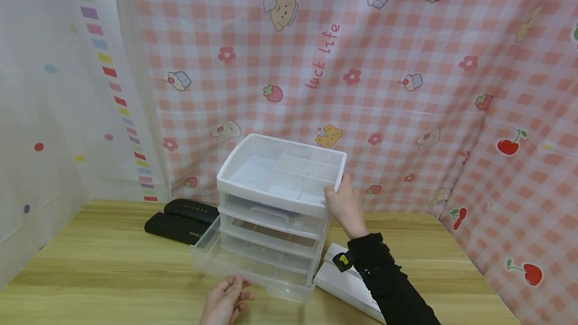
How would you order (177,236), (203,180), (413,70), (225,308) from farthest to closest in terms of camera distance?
(203,180)
(177,236)
(413,70)
(225,308)

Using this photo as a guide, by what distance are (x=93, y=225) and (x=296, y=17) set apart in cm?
70.4

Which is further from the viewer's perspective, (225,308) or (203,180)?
(203,180)

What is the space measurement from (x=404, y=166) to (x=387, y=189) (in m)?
0.094

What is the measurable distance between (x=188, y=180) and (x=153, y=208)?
4.88 inches

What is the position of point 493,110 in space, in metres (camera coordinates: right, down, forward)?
(0.467, -0.133, 0.587)

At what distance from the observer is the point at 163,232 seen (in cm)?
63.3

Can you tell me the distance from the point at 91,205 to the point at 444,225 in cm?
98.3

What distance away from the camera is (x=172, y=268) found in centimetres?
55.7

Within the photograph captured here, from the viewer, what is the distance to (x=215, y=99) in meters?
0.532

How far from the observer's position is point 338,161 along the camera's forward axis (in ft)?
1.842

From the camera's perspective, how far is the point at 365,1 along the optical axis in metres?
0.466

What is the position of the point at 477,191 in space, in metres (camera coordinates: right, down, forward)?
(0.477, 0.081, 0.658)

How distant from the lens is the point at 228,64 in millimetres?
494

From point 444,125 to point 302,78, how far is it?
1.217 ft

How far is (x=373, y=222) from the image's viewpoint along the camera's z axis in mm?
757

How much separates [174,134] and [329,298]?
499 mm

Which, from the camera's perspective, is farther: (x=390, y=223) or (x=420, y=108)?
(x=390, y=223)

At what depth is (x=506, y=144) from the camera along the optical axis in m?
0.588

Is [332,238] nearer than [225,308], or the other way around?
[225,308]

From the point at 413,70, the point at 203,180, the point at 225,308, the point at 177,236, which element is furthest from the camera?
the point at 203,180

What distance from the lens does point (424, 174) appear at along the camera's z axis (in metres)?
0.712

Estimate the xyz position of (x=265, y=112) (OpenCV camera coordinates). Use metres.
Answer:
(-0.055, -0.128, 0.594)
